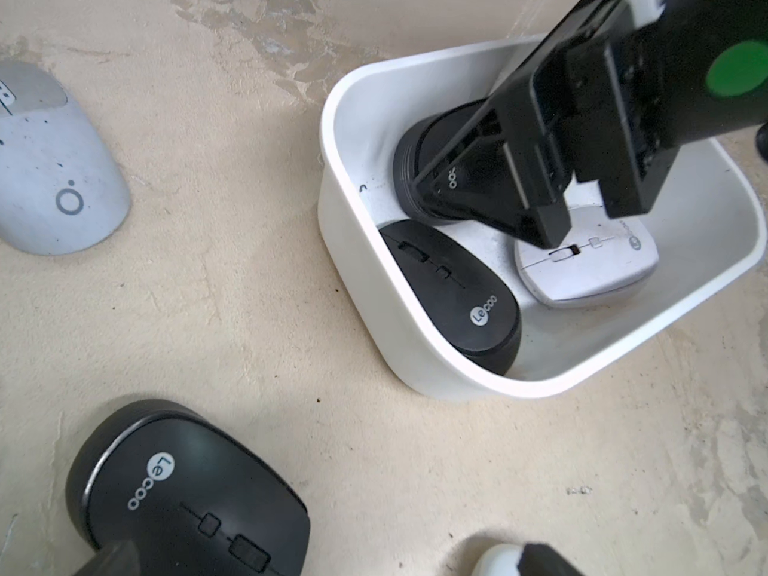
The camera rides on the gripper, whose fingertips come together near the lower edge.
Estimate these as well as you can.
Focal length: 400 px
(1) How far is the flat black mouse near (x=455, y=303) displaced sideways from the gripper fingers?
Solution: The left/right gap between the gripper fingers and the flat black mouse near (x=455, y=303) measures 0.059 m to the right.
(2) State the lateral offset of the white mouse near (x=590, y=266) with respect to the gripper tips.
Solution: The TCP must translate sideways to align with the white mouse near (x=590, y=266), by 0.149 m to the right.
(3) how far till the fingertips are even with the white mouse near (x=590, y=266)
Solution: The fingertips would come level with the white mouse near (x=590, y=266) after a forward move of 0.162 m.
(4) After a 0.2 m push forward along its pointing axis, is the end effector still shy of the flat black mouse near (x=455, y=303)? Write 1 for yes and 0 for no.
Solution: 0
